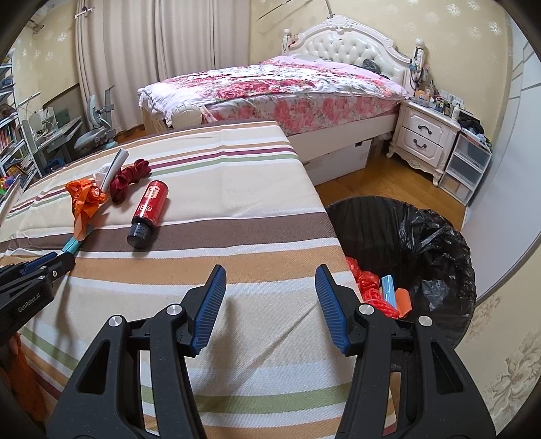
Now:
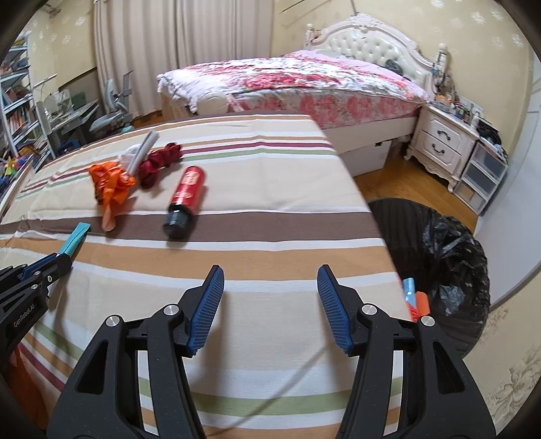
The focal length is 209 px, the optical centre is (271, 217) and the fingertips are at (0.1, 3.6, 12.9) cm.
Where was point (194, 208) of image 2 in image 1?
[155, 220]
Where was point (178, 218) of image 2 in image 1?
[139, 230]
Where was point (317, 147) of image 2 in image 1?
[278, 151]
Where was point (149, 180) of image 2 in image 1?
[119, 196]
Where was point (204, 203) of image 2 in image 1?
[165, 215]
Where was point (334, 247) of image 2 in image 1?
[284, 249]
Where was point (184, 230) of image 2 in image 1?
[146, 241]
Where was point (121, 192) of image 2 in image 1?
[92, 206]
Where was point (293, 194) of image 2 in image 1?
[249, 200]
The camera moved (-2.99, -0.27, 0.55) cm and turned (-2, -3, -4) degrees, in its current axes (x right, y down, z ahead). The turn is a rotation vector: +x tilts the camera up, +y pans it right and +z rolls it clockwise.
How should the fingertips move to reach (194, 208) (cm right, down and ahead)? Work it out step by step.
Match in image 1: (155, 220)
Lens distortion: too large to triangulate
Estimated depth ≈ 16.3 cm
Right of the camera ≈ -6.3 cm
Down from the camera ≈ -0.7 cm
From the fingertips = (right, down, depth) - fingertips = (-6.3, -0.7, 16.3) - (0.1, 3.6, 12.9) = (-6.4, -4.3, 3.4) cm
Between the fingers? no
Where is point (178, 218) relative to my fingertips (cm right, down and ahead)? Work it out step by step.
Match in image 1: (139, 230)
Lens distortion: too large to triangulate
Estimated depth ≈ 14.8 cm
Right of the camera ≈ -7.1 cm
Down from the camera ≈ 0.1 cm
From the fingertips = (right, down, depth) - fingertips = (-7.1, 0.1, 14.8) - (0.1, 3.6, 12.9) = (-7.2, -3.5, 1.9) cm
Between the fingers? no
